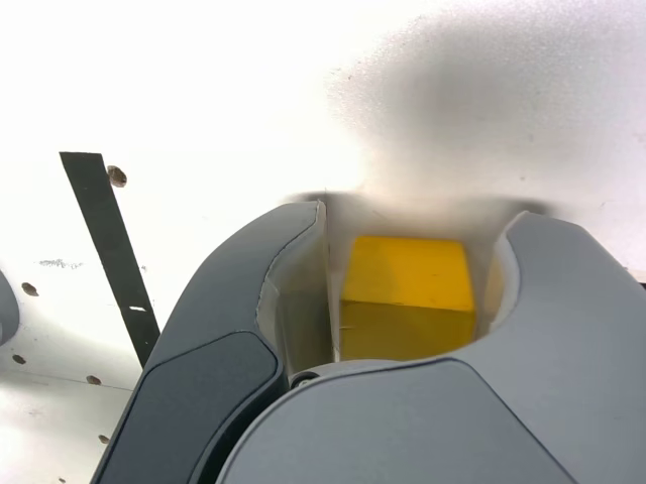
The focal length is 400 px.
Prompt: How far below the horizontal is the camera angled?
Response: 58°

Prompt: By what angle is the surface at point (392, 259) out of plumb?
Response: 1°

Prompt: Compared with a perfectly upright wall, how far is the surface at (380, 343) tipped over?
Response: 82°

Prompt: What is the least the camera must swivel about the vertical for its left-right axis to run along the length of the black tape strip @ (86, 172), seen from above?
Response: 87°

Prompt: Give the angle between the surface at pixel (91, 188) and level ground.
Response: 0°

